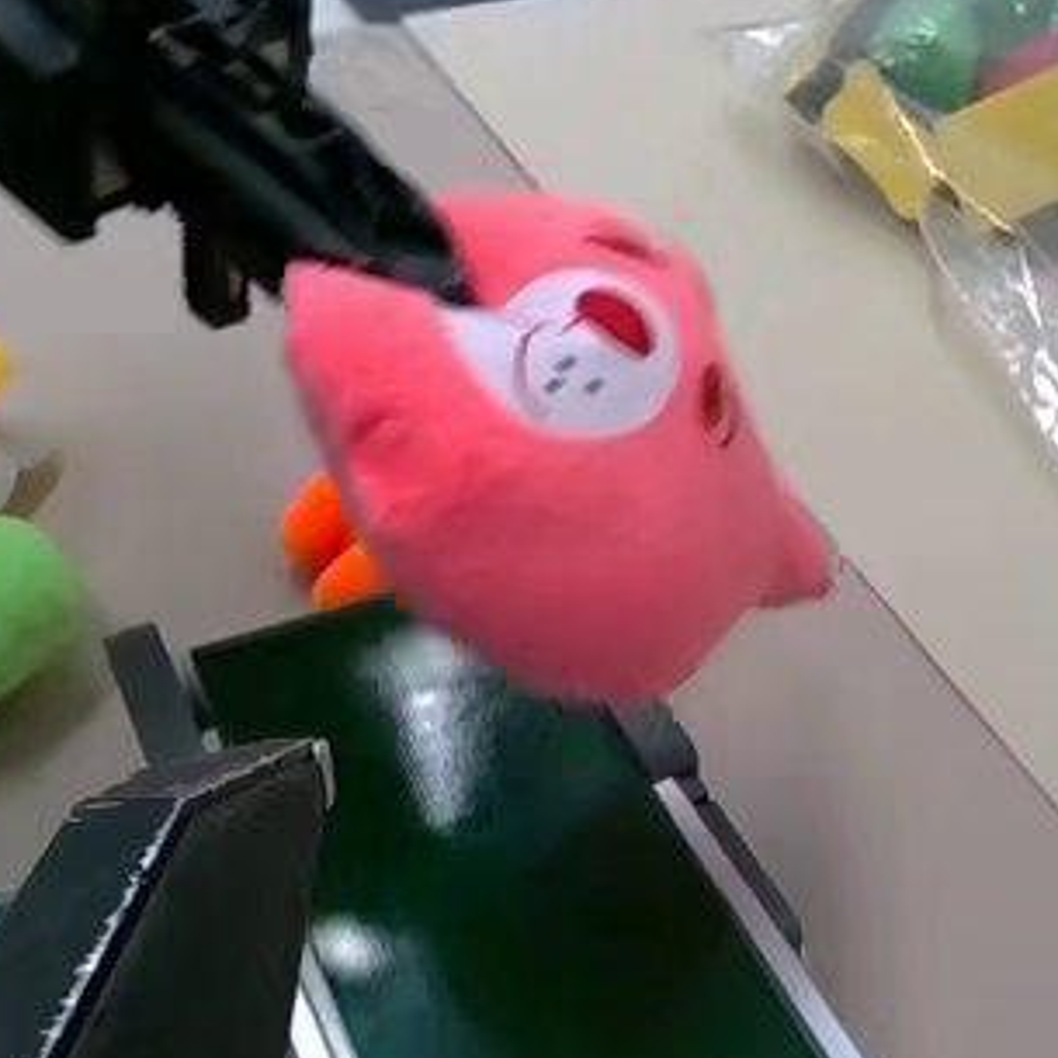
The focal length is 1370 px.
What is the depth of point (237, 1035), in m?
0.080
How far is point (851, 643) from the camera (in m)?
0.423
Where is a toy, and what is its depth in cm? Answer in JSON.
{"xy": [553, 470], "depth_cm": 22.5}
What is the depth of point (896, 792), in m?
0.386
